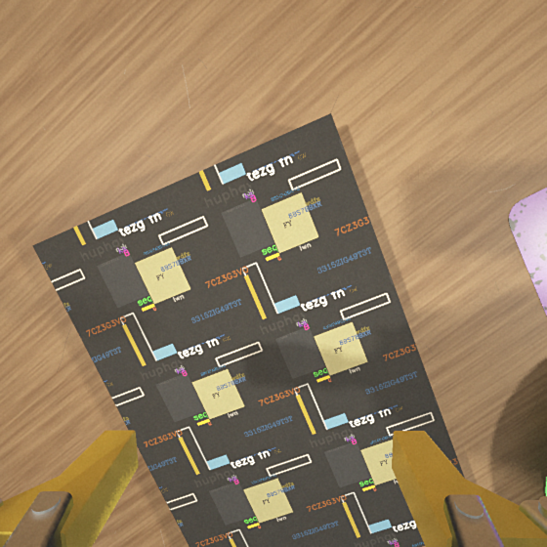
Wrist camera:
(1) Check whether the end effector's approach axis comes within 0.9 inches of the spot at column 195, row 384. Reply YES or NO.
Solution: NO.
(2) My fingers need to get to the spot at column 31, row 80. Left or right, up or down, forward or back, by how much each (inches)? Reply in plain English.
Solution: Head 5.1 inches to the left, 5.2 inches up and 4.5 inches forward.
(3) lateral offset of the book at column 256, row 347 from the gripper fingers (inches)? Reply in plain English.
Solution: That's 0.3 inches to the left.
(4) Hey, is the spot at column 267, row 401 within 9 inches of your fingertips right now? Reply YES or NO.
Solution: YES.
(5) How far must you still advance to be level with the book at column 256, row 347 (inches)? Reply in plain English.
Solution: Around 3.4 inches forward.
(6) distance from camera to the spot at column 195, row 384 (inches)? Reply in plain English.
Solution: That's 7.3 inches.
